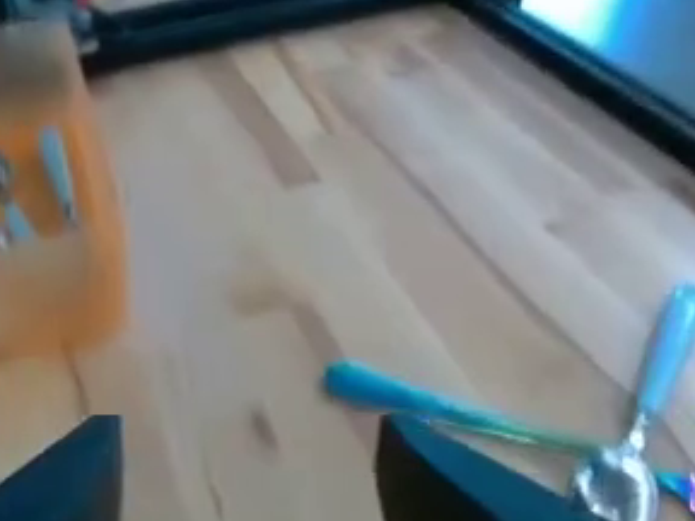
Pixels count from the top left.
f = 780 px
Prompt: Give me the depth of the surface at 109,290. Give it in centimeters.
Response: The surface at 109,290 sits about 35.2 cm away.

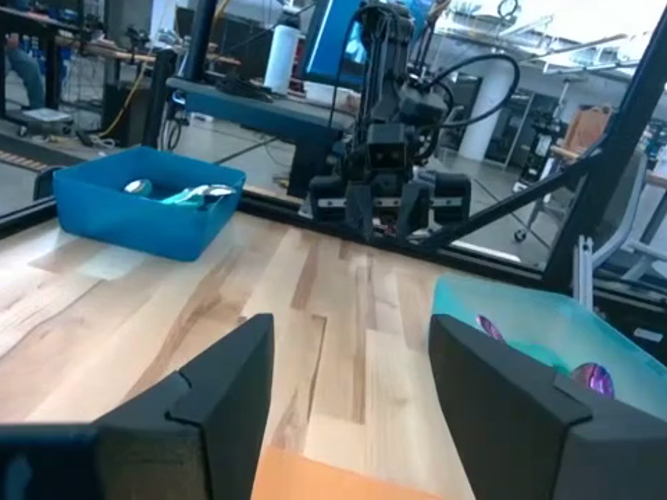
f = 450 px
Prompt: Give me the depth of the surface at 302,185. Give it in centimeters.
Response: The surface at 302,185 sits about 116.6 cm away.

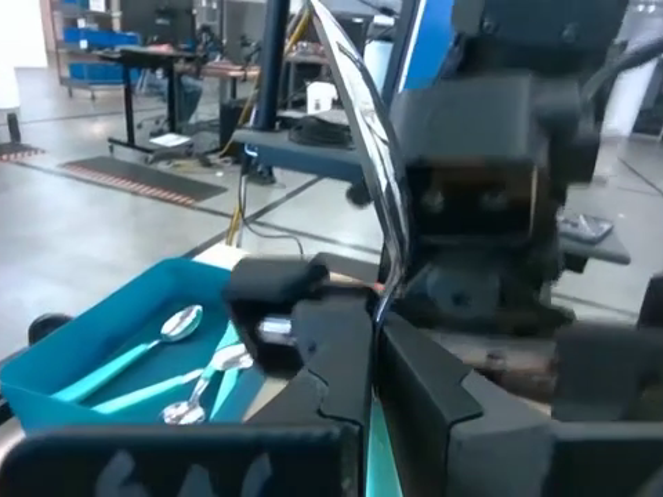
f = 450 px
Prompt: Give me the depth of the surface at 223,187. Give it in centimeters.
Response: The surface at 223,187 sits about 389.5 cm away.

